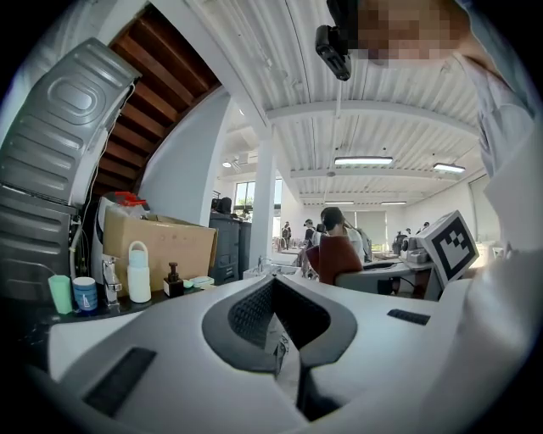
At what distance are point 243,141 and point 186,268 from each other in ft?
9.749

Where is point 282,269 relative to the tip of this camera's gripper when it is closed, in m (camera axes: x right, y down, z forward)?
(0.095, 0.566, 1.264)

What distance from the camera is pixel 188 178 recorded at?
42.18 inches

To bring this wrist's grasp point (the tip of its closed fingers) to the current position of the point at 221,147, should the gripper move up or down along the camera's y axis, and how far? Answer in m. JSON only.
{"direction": "up", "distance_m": 0.712}

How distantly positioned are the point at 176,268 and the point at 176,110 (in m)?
1.886

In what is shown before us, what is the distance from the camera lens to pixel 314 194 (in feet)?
14.602

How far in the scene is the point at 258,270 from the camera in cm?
121.7

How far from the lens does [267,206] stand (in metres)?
1.721

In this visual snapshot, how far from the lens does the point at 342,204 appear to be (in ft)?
13.244

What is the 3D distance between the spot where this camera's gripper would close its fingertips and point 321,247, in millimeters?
90

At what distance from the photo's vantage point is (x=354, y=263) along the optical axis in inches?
6.30

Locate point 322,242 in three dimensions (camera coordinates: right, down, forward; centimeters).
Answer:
(7.2, 4.1, 17.5)

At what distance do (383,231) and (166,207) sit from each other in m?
5.115

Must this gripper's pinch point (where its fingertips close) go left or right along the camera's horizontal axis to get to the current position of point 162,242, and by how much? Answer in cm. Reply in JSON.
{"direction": "left", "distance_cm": 49.4}

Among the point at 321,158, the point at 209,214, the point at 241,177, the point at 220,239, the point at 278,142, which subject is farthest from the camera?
the point at 241,177

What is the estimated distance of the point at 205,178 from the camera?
3.222 ft

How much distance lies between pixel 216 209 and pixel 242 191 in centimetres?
269.2

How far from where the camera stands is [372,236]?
11.112ft

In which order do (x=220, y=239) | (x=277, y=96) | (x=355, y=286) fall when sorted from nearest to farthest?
1. (x=355, y=286)
2. (x=220, y=239)
3. (x=277, y=96)

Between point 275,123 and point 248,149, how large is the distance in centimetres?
152.0

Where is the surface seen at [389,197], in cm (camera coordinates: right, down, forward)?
(393.8, -58.7, 345.3)

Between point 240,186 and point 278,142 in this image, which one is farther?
point 240,186

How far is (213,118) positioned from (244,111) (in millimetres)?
468

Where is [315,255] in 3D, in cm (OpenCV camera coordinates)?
(6.6, 6.5, 18.9)

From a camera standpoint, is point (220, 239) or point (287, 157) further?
point (287, 157)

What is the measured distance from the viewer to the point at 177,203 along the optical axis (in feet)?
3.469

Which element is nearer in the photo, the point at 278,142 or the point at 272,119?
the point at 272,119
